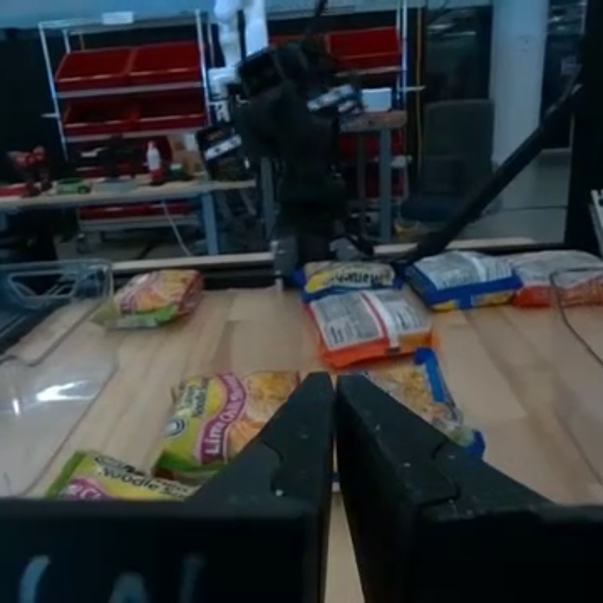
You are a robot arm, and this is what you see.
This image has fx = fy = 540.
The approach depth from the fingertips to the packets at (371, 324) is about 40cm.
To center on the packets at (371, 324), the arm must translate right.
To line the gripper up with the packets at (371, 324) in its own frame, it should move 7cm right and 14cm down.
